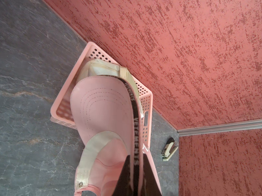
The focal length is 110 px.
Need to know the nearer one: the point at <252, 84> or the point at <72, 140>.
The point at <72, 140>
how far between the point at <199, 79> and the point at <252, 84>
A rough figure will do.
19 centimeters
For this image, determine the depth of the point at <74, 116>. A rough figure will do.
18 centimeters
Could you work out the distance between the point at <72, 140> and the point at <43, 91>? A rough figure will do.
15 centimeters
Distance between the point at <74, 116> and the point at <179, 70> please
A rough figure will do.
43 centimeters
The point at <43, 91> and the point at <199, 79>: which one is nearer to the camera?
The point at <43, 91>
